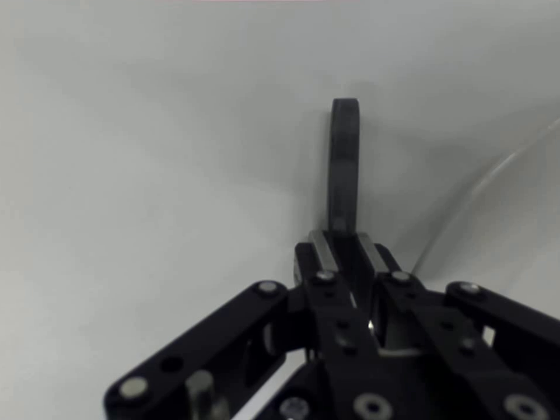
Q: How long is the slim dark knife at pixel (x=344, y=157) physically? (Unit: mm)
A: 53mm.
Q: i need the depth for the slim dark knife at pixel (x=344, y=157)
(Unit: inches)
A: 6.1in.
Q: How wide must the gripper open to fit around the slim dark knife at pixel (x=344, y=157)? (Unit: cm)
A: 1.2cm.
